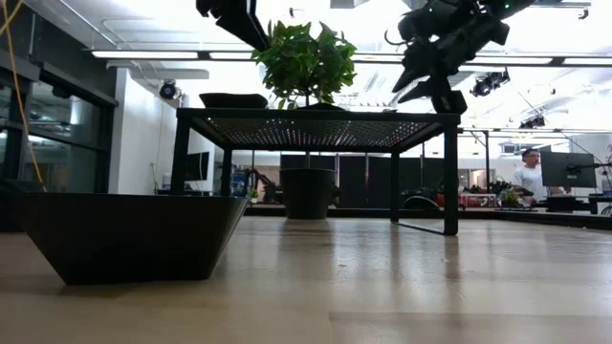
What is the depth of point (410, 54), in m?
0.523
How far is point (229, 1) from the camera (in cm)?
43.6
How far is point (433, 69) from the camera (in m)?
0.528
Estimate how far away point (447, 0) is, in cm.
56.8
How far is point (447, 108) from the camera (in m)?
0.563
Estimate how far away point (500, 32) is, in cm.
52.0
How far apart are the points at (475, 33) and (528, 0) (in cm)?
9.7
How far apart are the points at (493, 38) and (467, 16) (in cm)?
6.1
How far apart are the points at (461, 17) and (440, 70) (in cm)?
12.0
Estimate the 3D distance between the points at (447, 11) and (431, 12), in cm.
2.7
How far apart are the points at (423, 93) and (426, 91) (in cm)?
0.5
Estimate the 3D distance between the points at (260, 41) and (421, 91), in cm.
27.1
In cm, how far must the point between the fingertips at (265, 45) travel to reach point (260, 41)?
2.4
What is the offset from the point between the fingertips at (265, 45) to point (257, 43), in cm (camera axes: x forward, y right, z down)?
-2.2, -0.9, 0.6
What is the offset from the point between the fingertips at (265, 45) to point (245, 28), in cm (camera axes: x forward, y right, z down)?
-3.8, -2.5, -1.1
